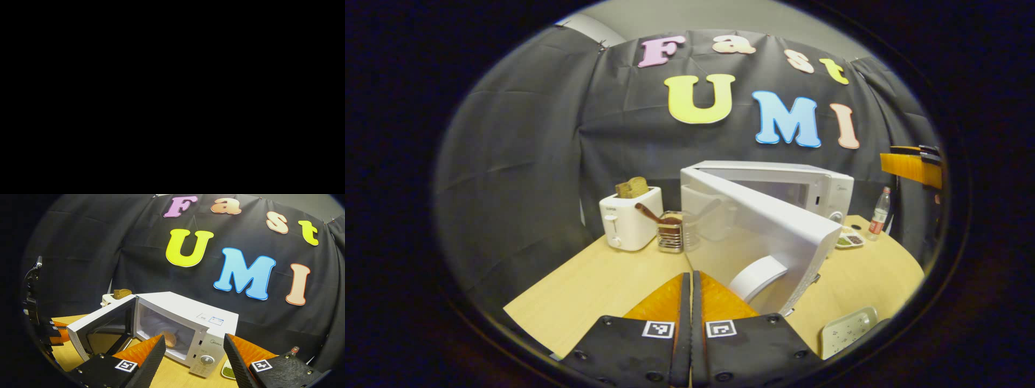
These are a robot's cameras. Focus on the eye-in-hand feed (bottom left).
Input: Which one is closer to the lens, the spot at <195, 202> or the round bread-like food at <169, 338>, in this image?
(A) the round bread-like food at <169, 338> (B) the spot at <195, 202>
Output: A
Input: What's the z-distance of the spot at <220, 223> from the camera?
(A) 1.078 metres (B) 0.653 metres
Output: B
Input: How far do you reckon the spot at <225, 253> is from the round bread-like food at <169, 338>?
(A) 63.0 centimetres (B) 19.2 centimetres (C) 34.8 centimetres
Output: A
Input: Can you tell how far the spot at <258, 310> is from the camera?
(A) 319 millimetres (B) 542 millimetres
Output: B
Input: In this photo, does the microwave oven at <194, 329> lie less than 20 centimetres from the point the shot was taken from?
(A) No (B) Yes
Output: A
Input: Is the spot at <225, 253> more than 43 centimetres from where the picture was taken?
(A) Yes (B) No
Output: A
